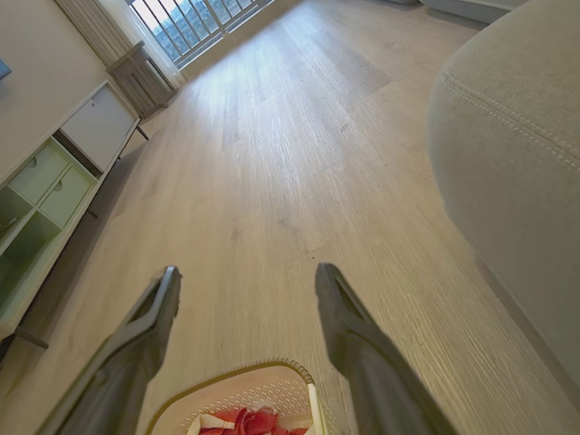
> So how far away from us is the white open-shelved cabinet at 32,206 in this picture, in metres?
Close to 1.33 m.
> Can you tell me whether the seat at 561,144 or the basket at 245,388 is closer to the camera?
The seat is closest.
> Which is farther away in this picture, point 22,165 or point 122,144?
Point 122,144 is the farther one.
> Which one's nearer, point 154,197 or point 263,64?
Point 154,197, I think.
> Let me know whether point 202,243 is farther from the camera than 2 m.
Nope.
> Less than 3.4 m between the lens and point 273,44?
Yep.
